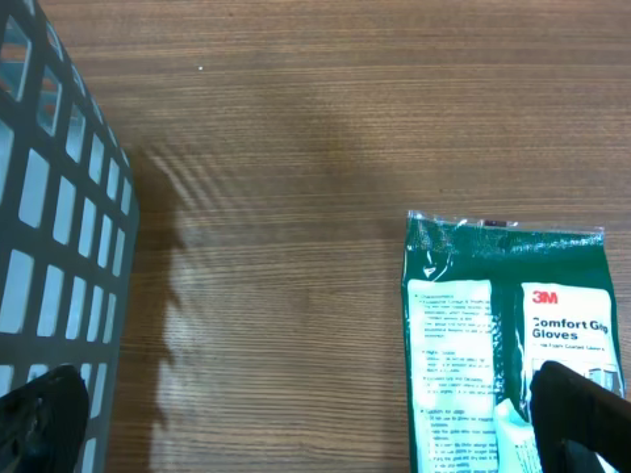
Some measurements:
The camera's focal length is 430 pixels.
In this shot, the vertical image direction of the dark grid-walled basket at (15, 209) with respect to the packet is up.
The gripper lines up with the packet by moving to the right.
Relative to the dark grid-walled basket at (15, 209), the gripper is on the right.
the depth move for the packet to reach the dark grid-walled basket at (15, 209), relative to the camera, is closer
